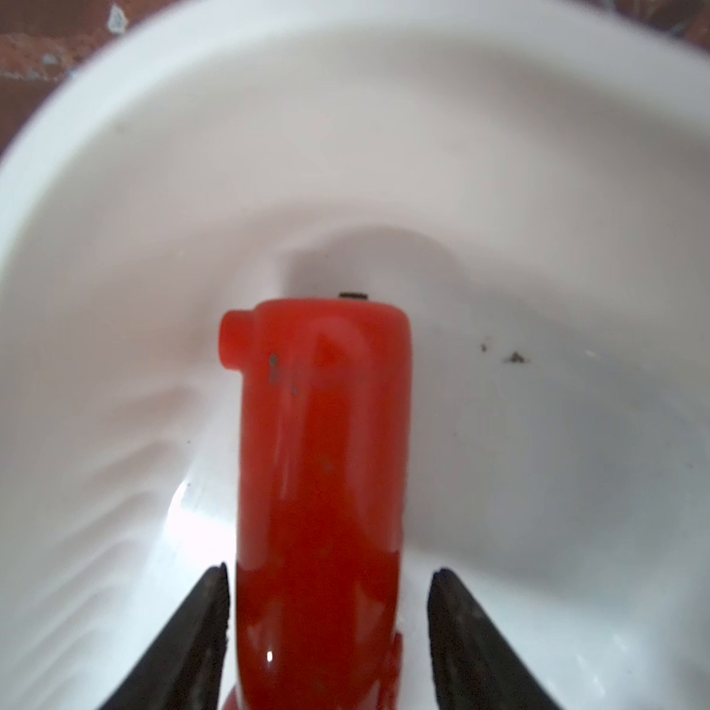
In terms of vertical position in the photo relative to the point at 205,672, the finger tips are further up.
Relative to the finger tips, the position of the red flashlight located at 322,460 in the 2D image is higher.
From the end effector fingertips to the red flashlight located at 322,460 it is 4 centimeters.
